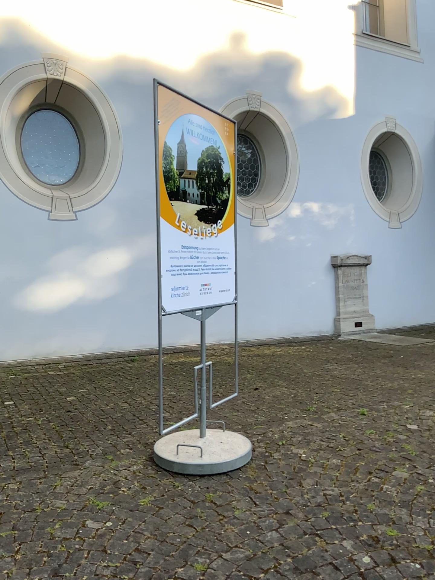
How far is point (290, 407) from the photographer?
4207 millimetres

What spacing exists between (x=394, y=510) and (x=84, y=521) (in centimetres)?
153

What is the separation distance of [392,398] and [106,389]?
282cm

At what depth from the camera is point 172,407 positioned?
4.48 m

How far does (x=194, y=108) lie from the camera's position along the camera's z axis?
116 inches

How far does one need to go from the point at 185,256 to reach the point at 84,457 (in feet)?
4.76

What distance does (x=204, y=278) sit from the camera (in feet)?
10.4

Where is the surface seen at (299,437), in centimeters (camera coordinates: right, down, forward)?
(59, 110, 345)

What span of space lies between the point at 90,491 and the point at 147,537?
562 millimetres

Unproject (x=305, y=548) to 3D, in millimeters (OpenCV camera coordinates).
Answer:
(390, 1156, 2105)

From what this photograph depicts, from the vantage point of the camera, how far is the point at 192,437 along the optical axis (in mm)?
3182

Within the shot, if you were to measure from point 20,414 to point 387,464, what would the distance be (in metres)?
2.94

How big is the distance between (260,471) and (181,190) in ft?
5.80

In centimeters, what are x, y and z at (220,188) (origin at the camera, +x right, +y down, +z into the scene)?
(2, -66, 331)

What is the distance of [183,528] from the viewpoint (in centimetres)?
227

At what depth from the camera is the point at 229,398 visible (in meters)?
4.47

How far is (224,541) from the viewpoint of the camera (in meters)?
2.16

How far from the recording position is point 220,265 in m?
3.35
